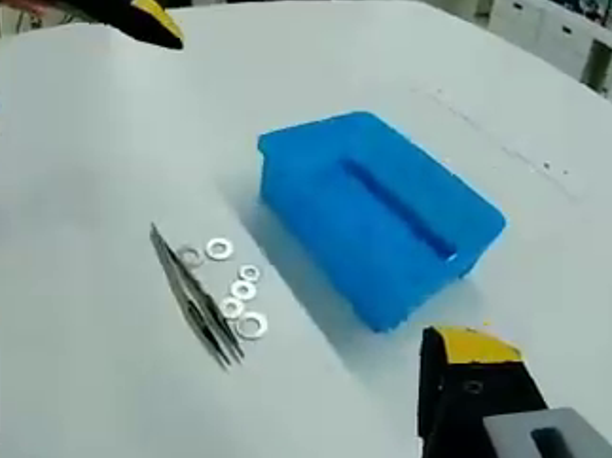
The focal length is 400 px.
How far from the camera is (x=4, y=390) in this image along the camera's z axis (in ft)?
0.543

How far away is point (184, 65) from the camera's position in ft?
1.595

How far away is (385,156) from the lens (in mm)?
345

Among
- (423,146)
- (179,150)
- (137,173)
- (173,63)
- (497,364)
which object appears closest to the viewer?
(497,364)

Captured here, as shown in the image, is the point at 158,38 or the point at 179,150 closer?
the point at 158,38

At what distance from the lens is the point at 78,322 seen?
211 mm

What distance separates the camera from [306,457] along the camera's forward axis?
0.189 metres

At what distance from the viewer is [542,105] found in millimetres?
615

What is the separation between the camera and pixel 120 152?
332mm

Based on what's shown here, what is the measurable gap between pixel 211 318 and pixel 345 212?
0.142 meters

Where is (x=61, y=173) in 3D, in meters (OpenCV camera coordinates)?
(-0.209, -0.043, 0.297)

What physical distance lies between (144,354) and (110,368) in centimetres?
2.1

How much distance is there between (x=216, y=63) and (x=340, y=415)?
0.465 metres

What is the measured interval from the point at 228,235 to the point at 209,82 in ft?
0.851

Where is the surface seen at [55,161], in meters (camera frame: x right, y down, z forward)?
(-0.222, -0.055, 0.305)

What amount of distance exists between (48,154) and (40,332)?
0.634 feet

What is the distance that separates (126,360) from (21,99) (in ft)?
1.192

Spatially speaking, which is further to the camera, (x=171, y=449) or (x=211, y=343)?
(x=211, y=343)

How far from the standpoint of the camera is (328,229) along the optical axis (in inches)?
10.33

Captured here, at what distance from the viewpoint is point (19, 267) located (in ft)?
0.733

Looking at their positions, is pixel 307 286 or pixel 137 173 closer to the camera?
pixel 307 286

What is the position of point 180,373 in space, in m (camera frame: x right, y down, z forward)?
(-0.065, 0.084, 0.208)

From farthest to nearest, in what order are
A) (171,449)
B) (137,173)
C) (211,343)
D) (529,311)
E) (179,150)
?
(179,150), (137,173), (529,311), (211,343), (171,449)
